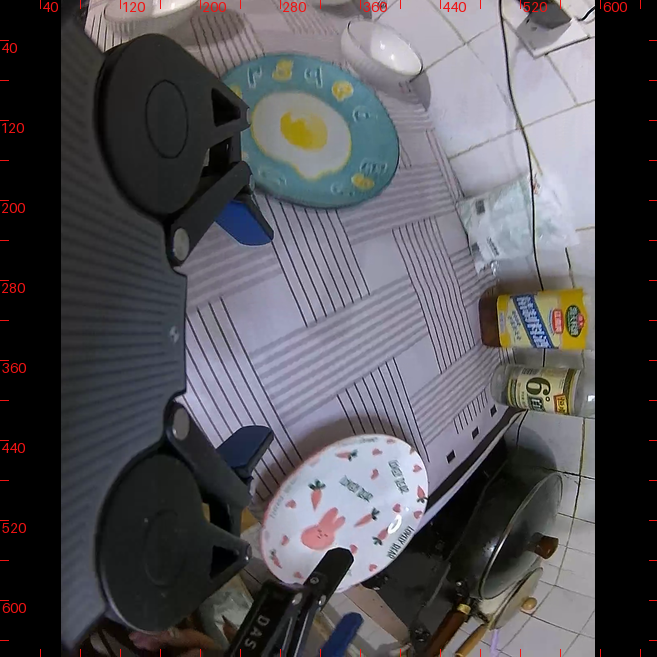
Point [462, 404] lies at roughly 39.0 centimeters from the camera.
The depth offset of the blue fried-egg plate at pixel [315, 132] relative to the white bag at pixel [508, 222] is -5.7 centimeters.
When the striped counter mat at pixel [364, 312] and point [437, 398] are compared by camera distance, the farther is point [437, 398].
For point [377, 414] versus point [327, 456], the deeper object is point [377, 414].
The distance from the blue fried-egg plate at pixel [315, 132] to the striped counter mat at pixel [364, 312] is 19.5 centimeters.
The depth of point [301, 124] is 25.6 centimeters.
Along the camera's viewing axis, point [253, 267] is 25.3 centimeters out.
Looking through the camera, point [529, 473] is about 39.6 centimeters away.
